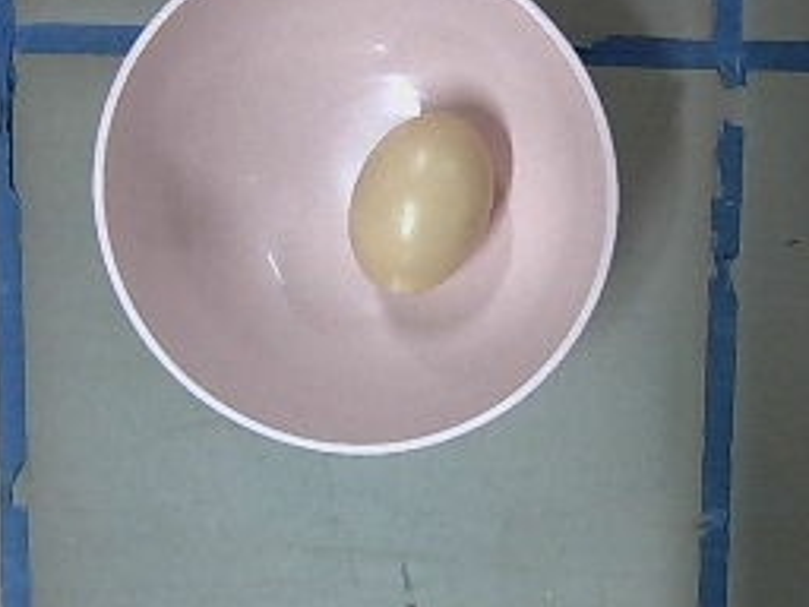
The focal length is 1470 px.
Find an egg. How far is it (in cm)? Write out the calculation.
Position in the image: (418, 219)
Opposite edges: (421, 115), (421, 289)
Span in pixels = 289 - 115 = 174 px
Actual span ≈ 5.3 cm
Depth = focal length × actual span / span in pixels = 1470 × 5.3 / 174 = 44.8 cm
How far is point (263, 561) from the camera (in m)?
0.504
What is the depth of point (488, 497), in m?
0.499
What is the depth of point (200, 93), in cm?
44.8
